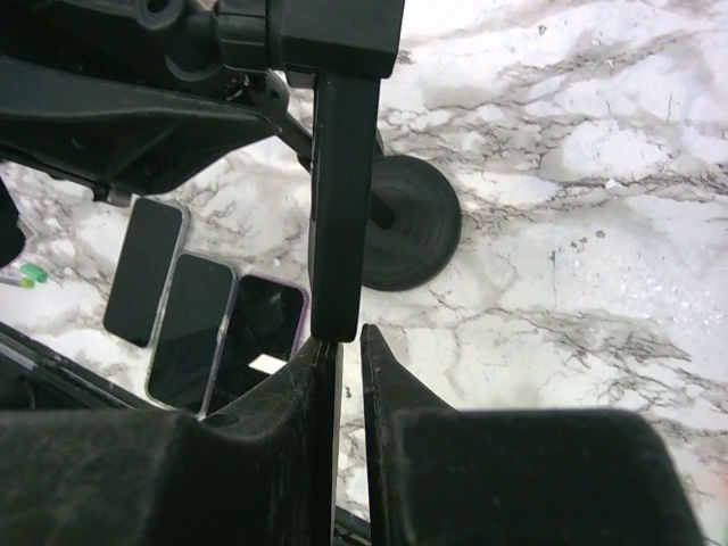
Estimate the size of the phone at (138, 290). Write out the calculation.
Physical span ≈ 14.5 cm
Opposite edges: (125, 339), (163, 204)
Apparent span = √((163 − 125)² + (339 − 204)²) = 140 px
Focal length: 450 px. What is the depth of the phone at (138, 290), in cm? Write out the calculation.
Distance = focal length × physical span / apparent span = 450 × 14.5 / 140 = 46.6 cm
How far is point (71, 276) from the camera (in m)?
0.494
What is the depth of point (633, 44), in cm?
32.2
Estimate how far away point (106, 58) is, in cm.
18.5
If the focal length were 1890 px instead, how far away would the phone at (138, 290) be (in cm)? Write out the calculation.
Distance = focal length × physical span / apparent span = 1890 × 14.5 / 140 = 195.8 cm
